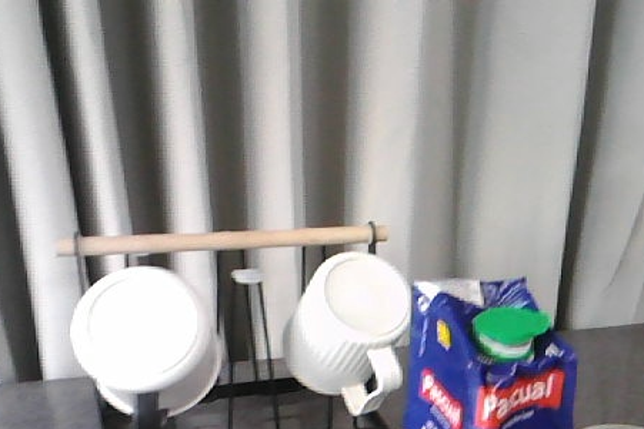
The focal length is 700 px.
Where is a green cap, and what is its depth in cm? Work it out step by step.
Position in the image: (506, 331)
Edges: (474, 333), (540, 333)
Apparent size = 540 − 474 = 66 px
True size ≈ 2.9 cm
Distance = focal length × true size ÷ apparent size = 700 × 2.9 ÷ 66 = 30.8 cm
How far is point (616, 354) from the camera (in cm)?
77.3
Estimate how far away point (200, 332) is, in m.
0.45
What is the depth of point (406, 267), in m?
0.72
